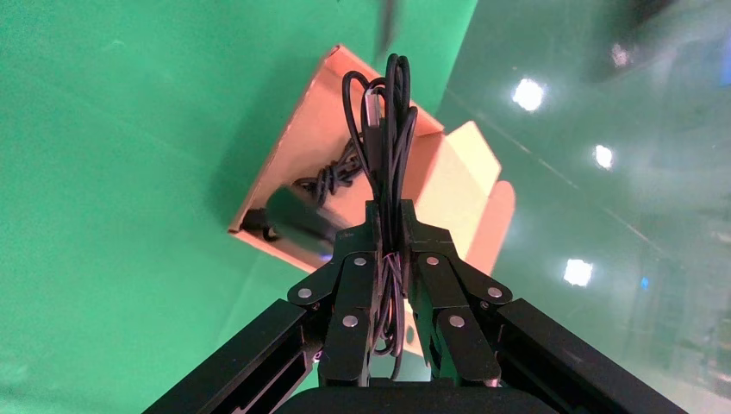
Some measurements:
1. What is the depth value of the spot at pixel [191, 250]? In centimeters, please. Number only.
37.6
2. Tell me the distance between the camera and the spot at pixel [278, 357]. In centimeters, please. Number only.
8.9
3. Need depth of the spot at pixel [410, 35] from the camera. In centimeters, please. Number only.
52.1
4. what depth is the spot at pixel [419, 129] at
In centimeters, please. Number only.
50.3
5. Which of the two, the spot at pixel [552, 397] or the spot at pixel [673, 74], is further from the camera?
spot at pixel [673, 74]
